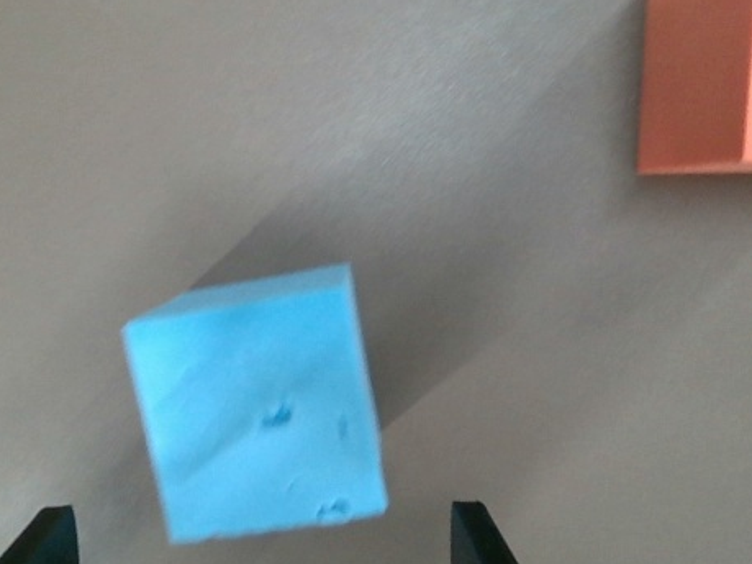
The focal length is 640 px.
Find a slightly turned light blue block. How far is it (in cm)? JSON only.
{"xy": [249, 372], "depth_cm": 16.9}
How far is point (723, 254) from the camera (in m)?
0.207
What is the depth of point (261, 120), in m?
0.214
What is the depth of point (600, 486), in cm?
21.9
